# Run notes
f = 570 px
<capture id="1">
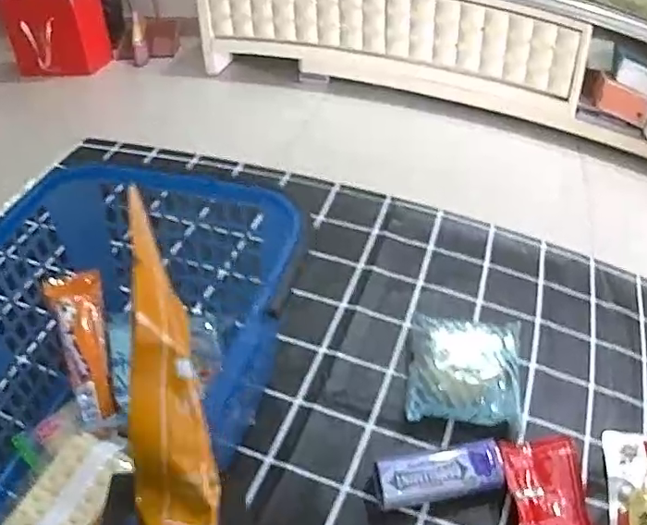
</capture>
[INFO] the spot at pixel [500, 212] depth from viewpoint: 128.0 cm
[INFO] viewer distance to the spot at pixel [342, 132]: 150.2 cm
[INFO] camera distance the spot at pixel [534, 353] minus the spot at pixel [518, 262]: -7.5 cm
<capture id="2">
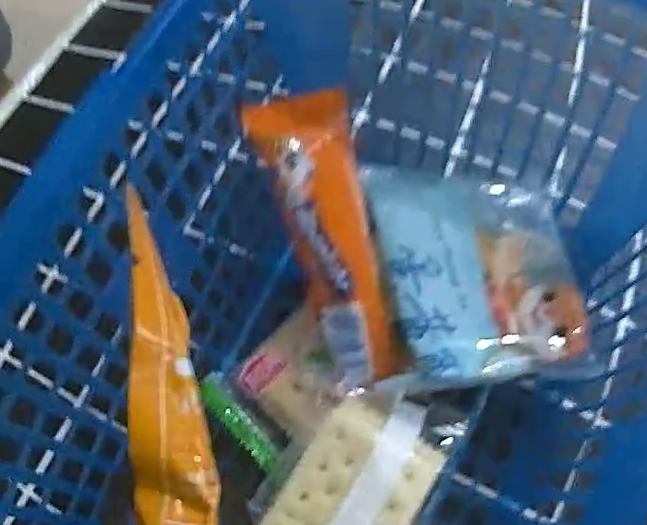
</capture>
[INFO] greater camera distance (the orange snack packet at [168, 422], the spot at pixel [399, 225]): The spot at pixel [399, 225]
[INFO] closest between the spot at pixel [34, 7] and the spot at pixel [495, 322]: The spot at pixel [495, 322]
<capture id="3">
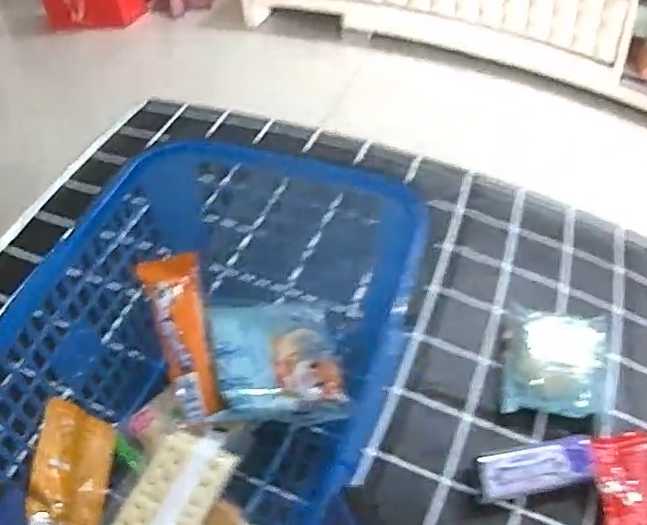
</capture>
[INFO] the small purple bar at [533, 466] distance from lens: 31.0 cm
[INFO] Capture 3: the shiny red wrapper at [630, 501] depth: 30.5 cm
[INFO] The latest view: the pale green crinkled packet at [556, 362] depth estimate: 34.3 cm
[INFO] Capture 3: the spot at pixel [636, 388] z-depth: 37.1 cm
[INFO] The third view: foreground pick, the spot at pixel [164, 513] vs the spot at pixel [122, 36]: The spot at pixel [164, 513]
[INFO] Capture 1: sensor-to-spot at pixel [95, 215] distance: 35.2 cm
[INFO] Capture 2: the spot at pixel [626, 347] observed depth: 22.5 cm
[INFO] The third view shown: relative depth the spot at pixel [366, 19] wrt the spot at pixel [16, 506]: 148.7 cm
